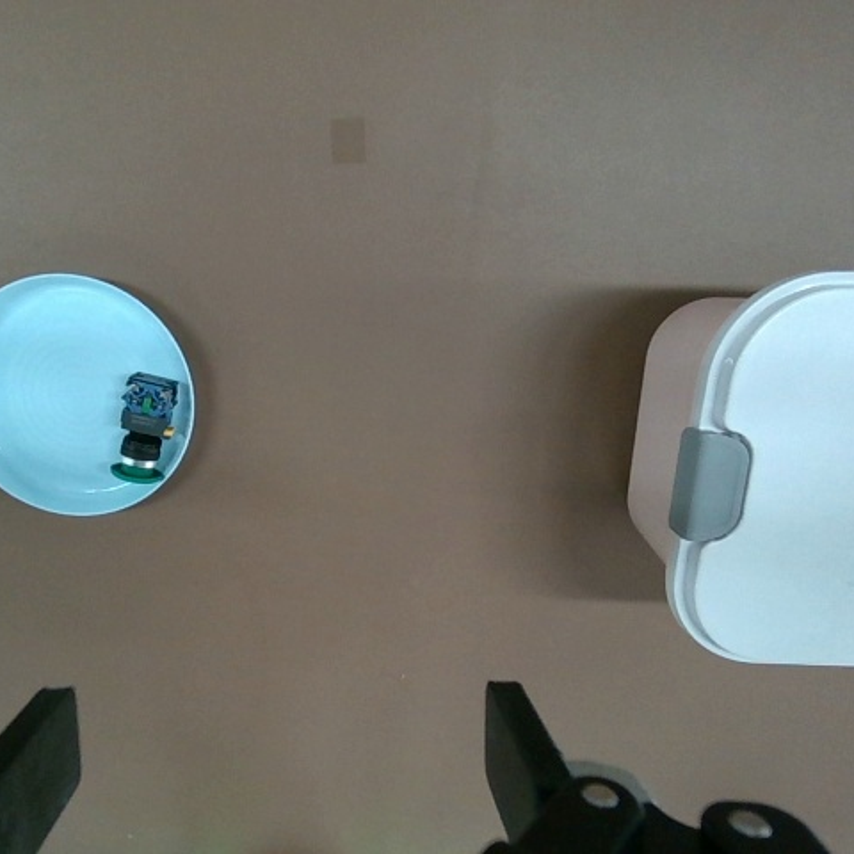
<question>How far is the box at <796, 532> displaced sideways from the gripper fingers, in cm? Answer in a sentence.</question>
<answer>Relative to the jaws, the side-to-side position of the box at <796, 532> is 28.0 centimeters to the right.</answer>
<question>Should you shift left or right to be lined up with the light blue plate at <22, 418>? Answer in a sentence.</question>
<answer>To center on the light blue plate at <22, 418>, the arm must translate left.</answer>
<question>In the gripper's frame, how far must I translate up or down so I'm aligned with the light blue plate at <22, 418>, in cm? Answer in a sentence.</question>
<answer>For the arm to point straight at the light blue plate at <22, 418>, its up/down shift in gripper coordinates is 4.2 centimeters up.</answer>
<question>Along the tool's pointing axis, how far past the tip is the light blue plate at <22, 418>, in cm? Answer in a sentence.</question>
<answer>The gripper's remaining advance to be level with the light blue plate at <22, 418> is 37.6 centimeters.</answer>
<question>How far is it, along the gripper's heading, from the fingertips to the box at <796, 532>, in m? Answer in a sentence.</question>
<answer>In the gripper's forward direction, the gap from the tips to the box at <796, 532> measures 0.232 meters.</answer>
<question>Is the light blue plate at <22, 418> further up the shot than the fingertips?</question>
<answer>Yes.</answer>
